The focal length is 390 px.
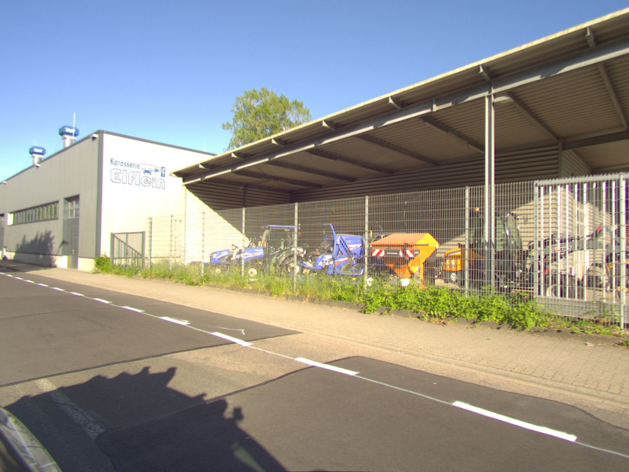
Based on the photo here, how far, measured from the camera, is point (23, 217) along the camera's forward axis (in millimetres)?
33299

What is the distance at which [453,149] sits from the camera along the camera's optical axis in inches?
642

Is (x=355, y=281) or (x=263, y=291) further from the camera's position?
(x=263, y=291)

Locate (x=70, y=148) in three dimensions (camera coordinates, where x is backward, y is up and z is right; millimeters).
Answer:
(-24509, 5177, -14865)

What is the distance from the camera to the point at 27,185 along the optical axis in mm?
32070

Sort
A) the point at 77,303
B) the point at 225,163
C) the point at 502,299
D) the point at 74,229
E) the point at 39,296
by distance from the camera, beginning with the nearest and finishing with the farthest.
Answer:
the point at 502,299 < the point at 77,303 < the point at 39,296 < the point at 225,163 < the point at 74,229

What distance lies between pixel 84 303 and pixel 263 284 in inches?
185

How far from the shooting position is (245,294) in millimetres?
11231

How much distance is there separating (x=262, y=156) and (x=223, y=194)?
261 inches

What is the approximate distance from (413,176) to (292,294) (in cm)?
1077

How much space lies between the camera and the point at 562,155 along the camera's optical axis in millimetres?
14481

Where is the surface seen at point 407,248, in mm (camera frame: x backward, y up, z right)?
(-10482, -339, 2501)

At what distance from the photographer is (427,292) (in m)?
8.29

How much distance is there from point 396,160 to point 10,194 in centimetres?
3670

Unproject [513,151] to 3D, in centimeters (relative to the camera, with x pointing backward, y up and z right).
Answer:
(-1564, 332, 809)

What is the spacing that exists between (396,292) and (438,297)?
1.19m

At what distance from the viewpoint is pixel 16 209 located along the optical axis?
34.5 m

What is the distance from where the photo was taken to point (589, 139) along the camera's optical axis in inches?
549

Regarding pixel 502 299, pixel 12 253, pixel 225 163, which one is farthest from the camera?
pixel 12 253

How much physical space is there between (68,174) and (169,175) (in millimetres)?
6286

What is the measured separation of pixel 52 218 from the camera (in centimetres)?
2720

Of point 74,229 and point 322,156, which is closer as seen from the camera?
point 322,156

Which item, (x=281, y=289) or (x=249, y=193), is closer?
(x=281, y=289)
